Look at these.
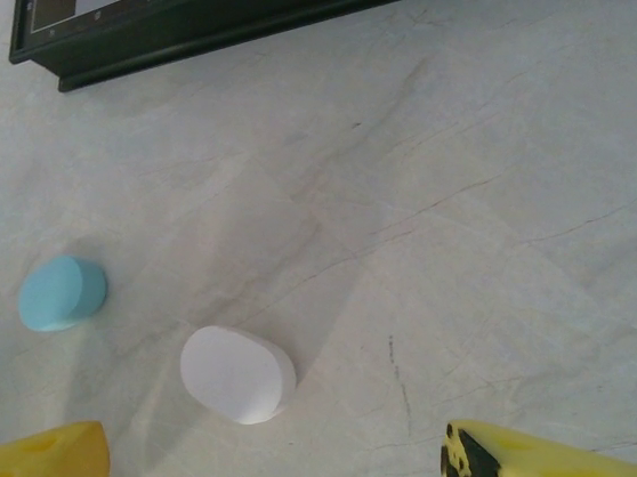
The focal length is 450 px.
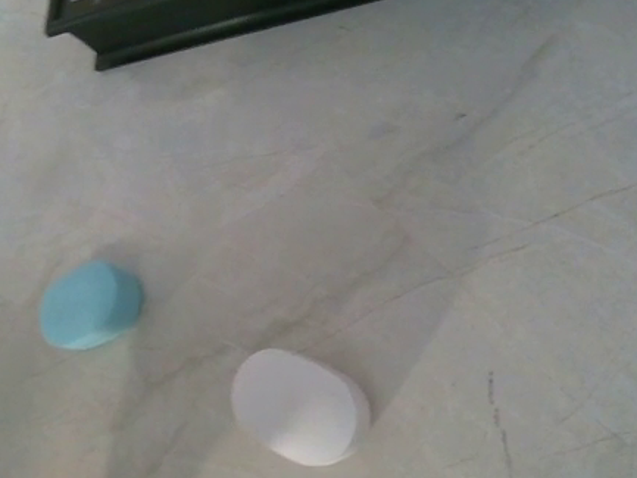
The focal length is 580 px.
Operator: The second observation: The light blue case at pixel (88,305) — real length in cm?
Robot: 6.3 cm
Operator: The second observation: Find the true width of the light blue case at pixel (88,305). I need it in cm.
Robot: 4.3 cm
